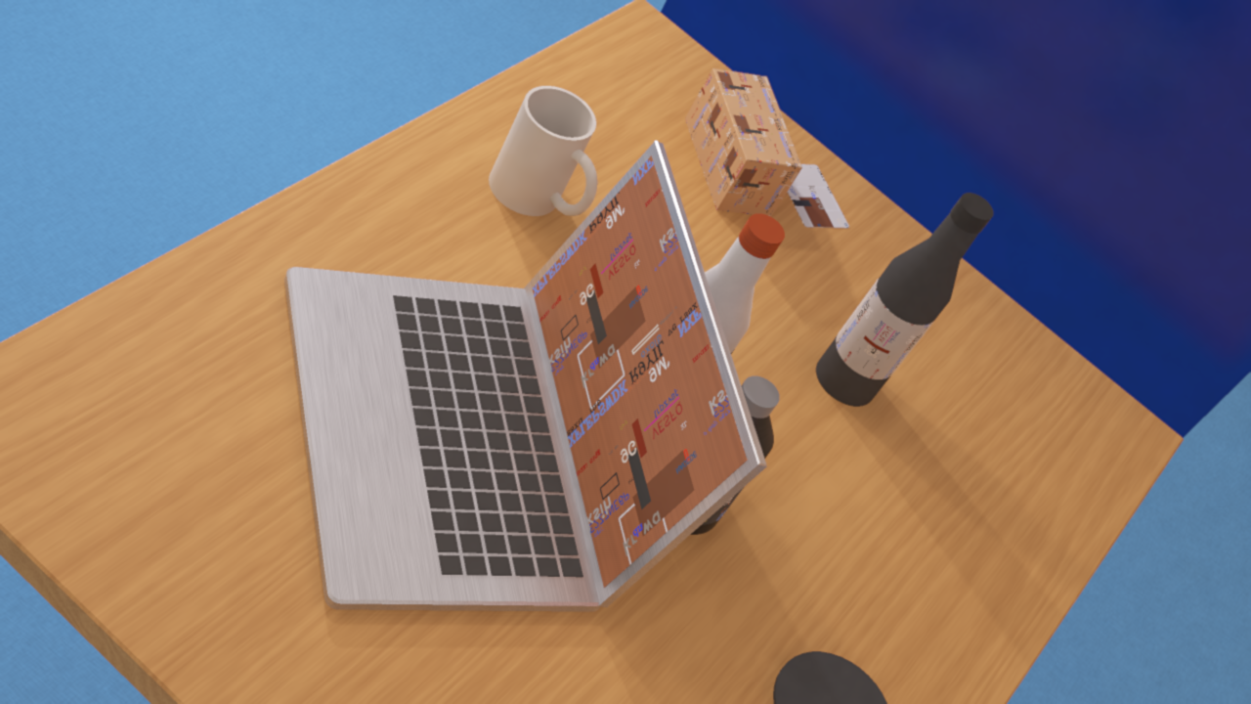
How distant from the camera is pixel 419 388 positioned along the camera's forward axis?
4.304 feet

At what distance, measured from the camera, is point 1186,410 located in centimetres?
176.7

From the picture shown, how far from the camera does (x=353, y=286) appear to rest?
1353 millimetres

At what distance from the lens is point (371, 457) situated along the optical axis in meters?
1.252

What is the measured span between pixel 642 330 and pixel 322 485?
0.869 feet

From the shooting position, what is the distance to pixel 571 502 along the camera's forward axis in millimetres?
1298

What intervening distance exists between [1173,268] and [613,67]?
600 millimetres

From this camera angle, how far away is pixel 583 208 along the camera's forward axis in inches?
57.93

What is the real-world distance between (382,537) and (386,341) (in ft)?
0.609

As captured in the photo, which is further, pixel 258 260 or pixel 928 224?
pixel 928 224

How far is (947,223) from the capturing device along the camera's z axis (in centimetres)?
137.9

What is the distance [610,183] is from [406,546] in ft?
1.614

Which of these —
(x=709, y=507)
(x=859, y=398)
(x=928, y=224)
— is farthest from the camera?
(x=928, y=224)

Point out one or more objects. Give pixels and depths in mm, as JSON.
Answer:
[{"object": "bottle", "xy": [900, 307], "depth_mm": 1420}, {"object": "card", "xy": [815, 199], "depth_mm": 1681}]

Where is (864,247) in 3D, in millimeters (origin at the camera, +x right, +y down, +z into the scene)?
(236, -103, 1664)

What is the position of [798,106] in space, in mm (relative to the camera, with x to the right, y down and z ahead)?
(192, -272, 1869)

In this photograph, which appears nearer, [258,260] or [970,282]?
[258,260]

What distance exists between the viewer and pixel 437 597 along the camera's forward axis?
3.919 feet
